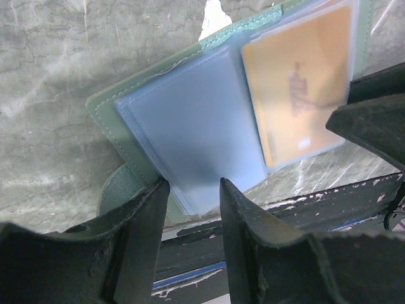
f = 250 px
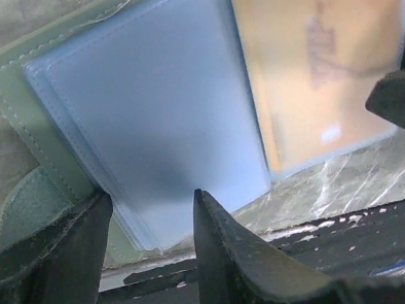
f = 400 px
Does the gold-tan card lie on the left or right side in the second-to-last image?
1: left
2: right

2

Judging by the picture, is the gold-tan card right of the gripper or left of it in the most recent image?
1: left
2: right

2

